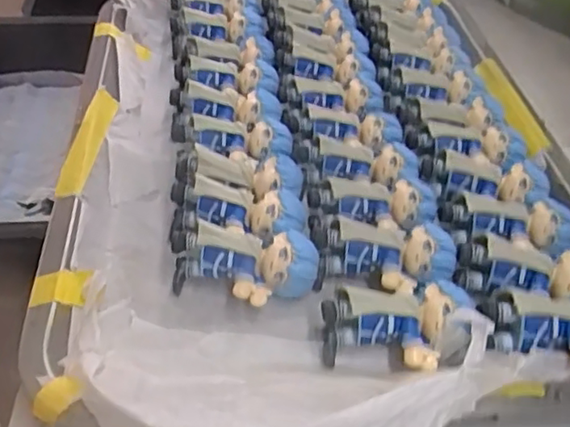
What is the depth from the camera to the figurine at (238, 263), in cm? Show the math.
Opposite edges: (171, 251), (319, 270)
Real size across the line of sight ≈ 6.4 cm
Size in the image = √((319 - 171)² + (270 - 251)²) = 149 px
Focal length ≈ 610 px
Distance = focal length × real size / size in the image = 610 × 6.4 / 149 = 26.2 cm
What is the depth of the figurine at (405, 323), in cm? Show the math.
Opposite edges: (321, 330), (470, 335)
Real size across the line of sight ≈ 6.0 cm
Size in the image = √((470 - 321)² + (335 - 330)²) = 149 px
Distance = focal length × real size / size in the image = 610 × 6.0 / 149 = 24.6 cm
